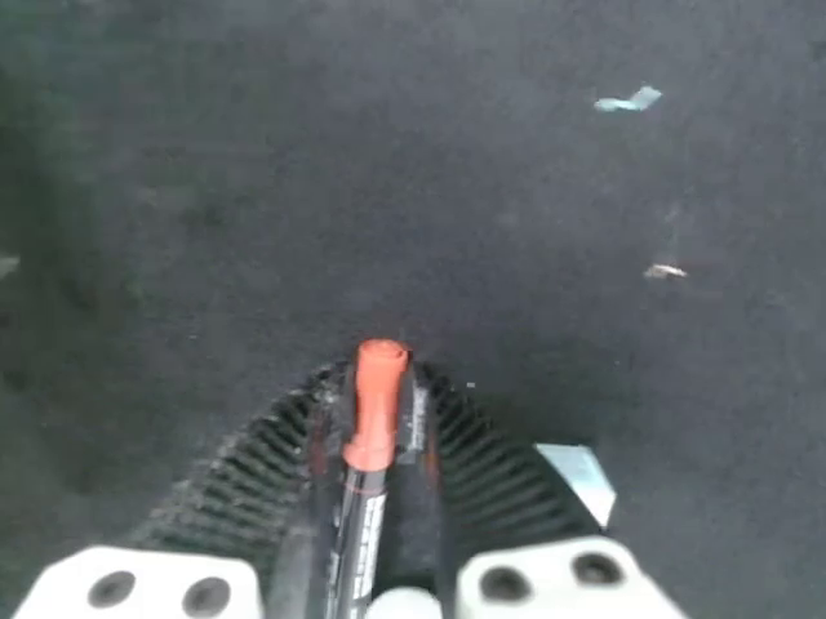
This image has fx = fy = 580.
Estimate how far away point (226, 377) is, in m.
0.122
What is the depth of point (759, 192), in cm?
10.9
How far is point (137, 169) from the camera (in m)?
0.107
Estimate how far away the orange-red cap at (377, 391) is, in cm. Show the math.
Real size ≈ 2.9 cm
Endpoints: (366, 471), (385, 339)
Apparent size = sqrt((385 - 366)^2 + (471 - 339)^2) = 133 px
Depth = focal length * real size / apparent size = 580 * 2.9 / 133 = 12.6 cm
